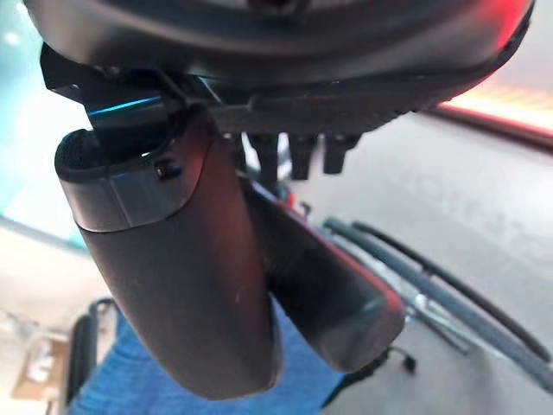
Tell me how far it is between the spot at (463, 56) and the spot at (493, 15). Answer in m.
Approximately 0.007 meters.
Which is farther away in this picture, the spot at (283, 253) or the spot at (97, 237)?
The spot at (283, 253), it's more distant.
Distance to the spot at (290, 245) exceeds distance to the spot at (493, 15) by how much? Answer in m.
by 0.042 meters
The spot at (463, 56) is how far from the camera? Answer in m.
Its depth is about 0.049 meters.
What's the spatial distance between the spot at (222, 153) and the spot at (290, 245)? Answer in m.
They're about 0.039 meters apart.
Report the point-to-point distance between the spot at (150, 122) and the spot at (283, 253). Answer in m.
My estimate is 0.053 meters.
How much distance separates the camera from the spot at (222, 153)? Answer in m.
Maybe 0.060 meters.
The spot at (150, 122) — depth? Answer in m.
Roughly 0.052 meters.
